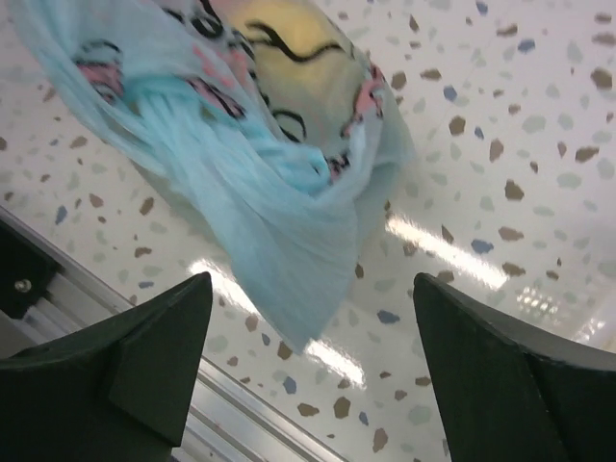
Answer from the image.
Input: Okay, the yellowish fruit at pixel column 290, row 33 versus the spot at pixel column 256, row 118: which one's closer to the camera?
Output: The spot at pixel column 256, row 118.
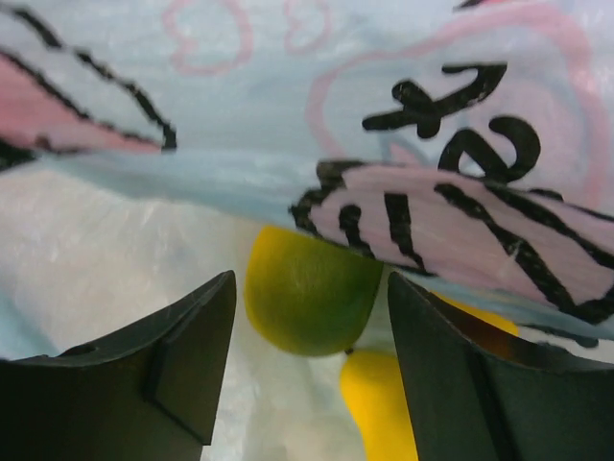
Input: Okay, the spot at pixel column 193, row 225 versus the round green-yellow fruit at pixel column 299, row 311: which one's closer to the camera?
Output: The round green-yellow fruit at pixel column 299, row 311.
